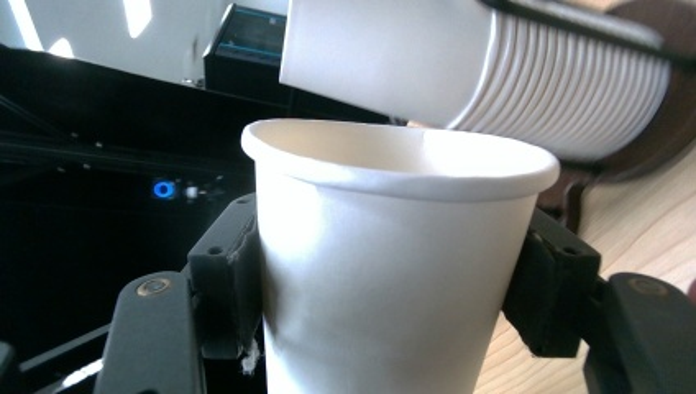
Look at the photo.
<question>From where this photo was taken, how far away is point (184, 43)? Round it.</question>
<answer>Estimated at 3.80 m.</answer>
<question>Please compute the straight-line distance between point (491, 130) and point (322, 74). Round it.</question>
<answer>Approximately 0.09 m.</answer>
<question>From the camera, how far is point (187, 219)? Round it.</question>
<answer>Looks like 1.38 m.</answer>
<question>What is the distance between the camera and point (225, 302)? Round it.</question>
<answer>0.07 m from the camera.</answer>
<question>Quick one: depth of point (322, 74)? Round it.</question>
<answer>Point (322, 74) sits about 0.17 m away.</answer>
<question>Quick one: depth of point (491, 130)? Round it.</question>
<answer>Depth: 0.18 m.</answer>
